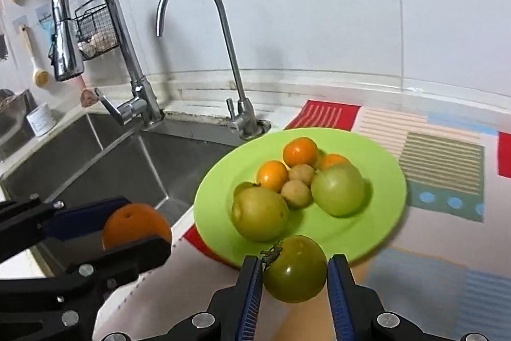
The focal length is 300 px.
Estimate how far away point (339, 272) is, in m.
0.105
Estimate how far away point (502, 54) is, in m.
0.295
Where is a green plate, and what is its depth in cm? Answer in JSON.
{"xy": [356, 235], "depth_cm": 25.4}
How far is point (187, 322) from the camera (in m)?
0.076
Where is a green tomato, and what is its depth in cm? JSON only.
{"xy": [296, 264], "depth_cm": 11.5}
